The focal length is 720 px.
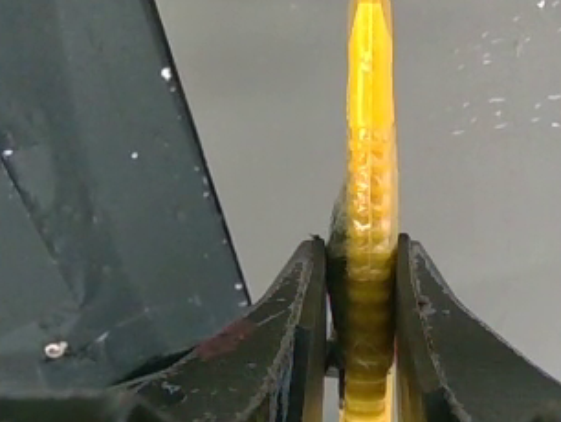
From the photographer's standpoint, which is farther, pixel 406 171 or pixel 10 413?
pixel 406 171

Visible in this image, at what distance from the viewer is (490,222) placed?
0.316 meters

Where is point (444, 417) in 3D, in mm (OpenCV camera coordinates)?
(15, 19, 65)

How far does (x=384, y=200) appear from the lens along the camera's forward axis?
13.3 cm

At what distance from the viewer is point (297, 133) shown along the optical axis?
0.270 metres

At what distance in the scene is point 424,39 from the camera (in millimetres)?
255

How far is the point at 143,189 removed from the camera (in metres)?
0.271

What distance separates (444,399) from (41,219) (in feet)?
0.726

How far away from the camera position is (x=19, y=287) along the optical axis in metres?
0.285

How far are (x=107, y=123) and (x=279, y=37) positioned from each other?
0.065m

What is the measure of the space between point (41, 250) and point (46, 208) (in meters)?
0.019

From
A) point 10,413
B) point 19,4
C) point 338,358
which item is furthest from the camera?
point 19,4

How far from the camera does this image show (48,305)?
292 mm

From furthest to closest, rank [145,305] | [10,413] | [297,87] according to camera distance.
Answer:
[145,305] > [297,87] > [10,413]

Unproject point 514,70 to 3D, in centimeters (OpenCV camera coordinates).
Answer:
(9.1, -5.5, 26.9)

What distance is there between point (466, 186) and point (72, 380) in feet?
0.603

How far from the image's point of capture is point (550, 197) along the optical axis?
313 mm

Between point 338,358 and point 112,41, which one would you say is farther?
point 112,41

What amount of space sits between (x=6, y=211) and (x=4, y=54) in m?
0.059

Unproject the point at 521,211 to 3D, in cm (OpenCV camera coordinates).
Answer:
(10.9, 0.1, 31.5)

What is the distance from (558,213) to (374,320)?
0.732ft

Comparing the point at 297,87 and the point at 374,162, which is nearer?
the point at 374,162

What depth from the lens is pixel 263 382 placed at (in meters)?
0.081
